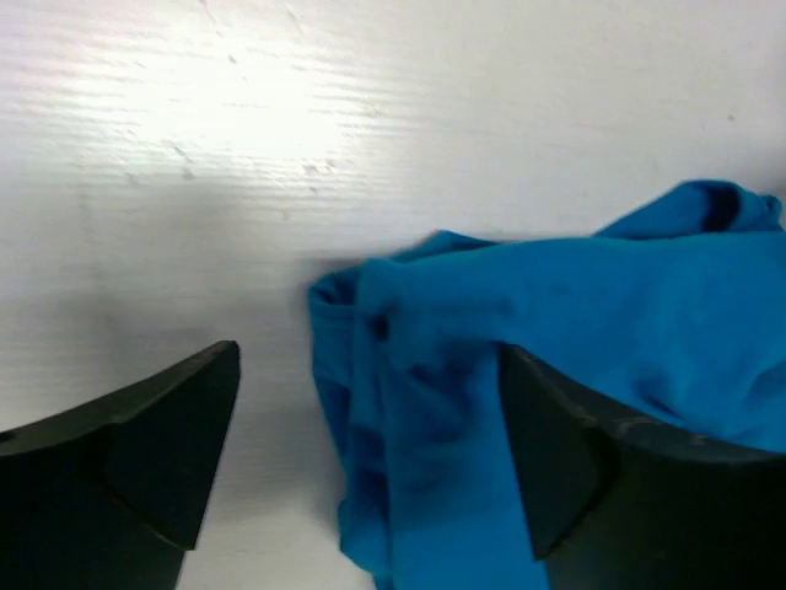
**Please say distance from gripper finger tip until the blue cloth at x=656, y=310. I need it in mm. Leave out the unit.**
96

